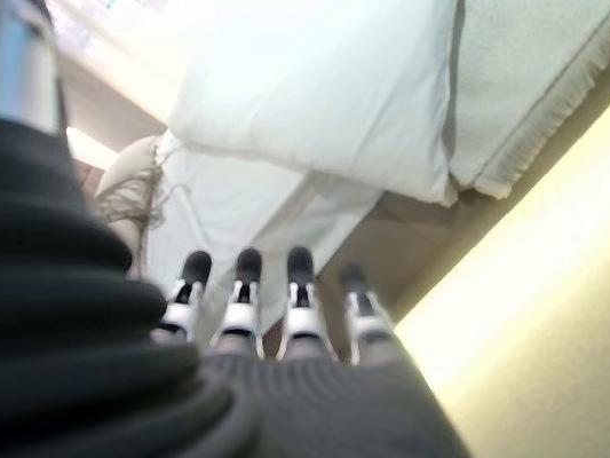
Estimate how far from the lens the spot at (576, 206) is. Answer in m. about 0.714 meters
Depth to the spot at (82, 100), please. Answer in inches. about 97.1 inches
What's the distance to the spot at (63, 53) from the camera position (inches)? about 94.1 inches
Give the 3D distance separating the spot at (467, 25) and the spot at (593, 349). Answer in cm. about 54.3 centimeters
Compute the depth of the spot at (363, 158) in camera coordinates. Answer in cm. about 61.1 centimeters
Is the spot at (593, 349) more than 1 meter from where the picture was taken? nope
